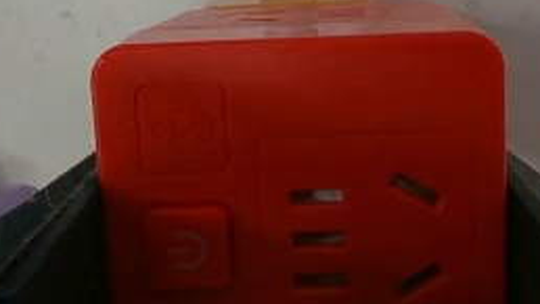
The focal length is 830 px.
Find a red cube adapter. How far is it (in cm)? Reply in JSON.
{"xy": [304, 154], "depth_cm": 11.6}
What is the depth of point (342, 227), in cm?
11.7
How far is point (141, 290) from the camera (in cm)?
11.9
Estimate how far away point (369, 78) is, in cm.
11.5
